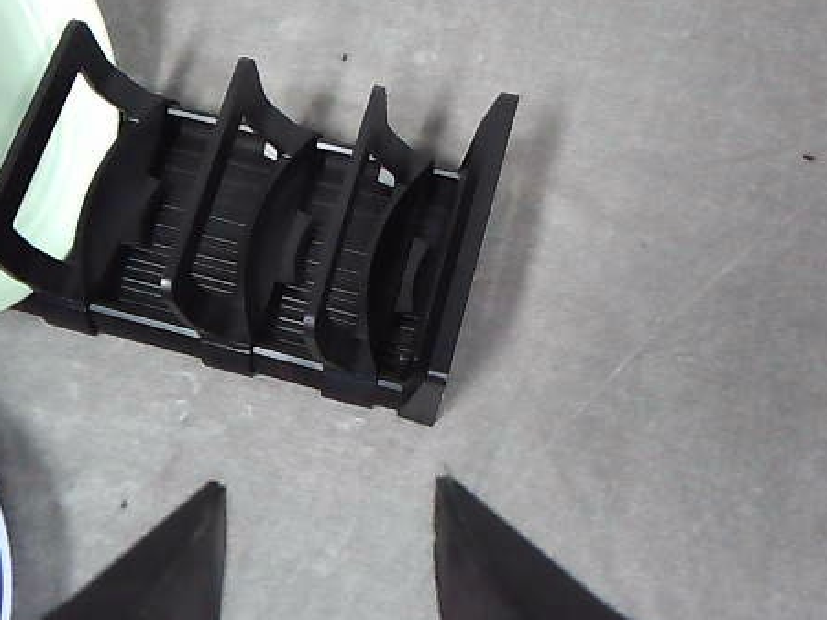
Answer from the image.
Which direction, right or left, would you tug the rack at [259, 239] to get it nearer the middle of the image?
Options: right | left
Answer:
right
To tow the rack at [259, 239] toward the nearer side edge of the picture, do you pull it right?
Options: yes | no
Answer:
no
